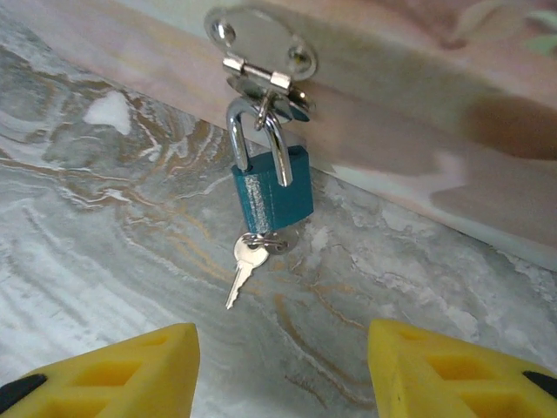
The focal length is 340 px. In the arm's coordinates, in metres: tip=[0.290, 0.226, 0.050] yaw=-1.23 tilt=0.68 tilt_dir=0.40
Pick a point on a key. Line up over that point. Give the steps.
Key: at (250, 259)
Spot straight below the gripper: (288, 323)
Gap right in the picture: about -0.015 m
Gap up in the picture: about 0.024 m
Picture right, in the arm's axes = (cos(yaw), sin(yaw)) = (cos(-1.23), sin(-1.23)) = (0.334, -0.942)
Picture up, in the arm's axes = (-sin(yaw), cos(yaw)) = (0.942, 0.334)
Move = gap right * picture right + gap up * picture up = -0.015 * (0.334, -0.942) + 0.024 * (0.942, 0.334) = (0.018, 0.022) m
Target = tip + move = (0.290, 0.226) + (0.018, 0.022) = (0.308, 0.248) m
Distance to move = sqrt(0.018^2 + 0.022^2) = 0.028 m
Lined up before the move (within 0.02 m)? 0.028 >= 0.02, so no
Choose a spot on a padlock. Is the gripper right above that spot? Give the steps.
Padlock: at (283, 195)
Spot straight below the gripper: (288, 323)
Gap right in the picture: about 0.000 m
Gap up in the picture: about 0.044 m
Picture right, in the arm's axes = (cos(yaw), sin(yaw)) = (cos(-1.23), sin(-1.23)) = (0.334, -0.942)
Picture up, in the arm's axes = (-sin(yaw), cos(yaw)) = (0.942, 0.334)
Move = gap right * picture right + gap up * picture up = 0.000 * (0.334, -0.942) + 0.044 * (0.942, 0.334) = (0.041, 0.015) m
Target = tip + move = (0.290, 0.226) + (0.041, 0.015) = (0.331, 0.241) m
Distance to move = sqrt(0.041^2 + 0.015^2) = 0.044 m
Lined up (within 0.02 m)? 0.044 >= 0.02, so no
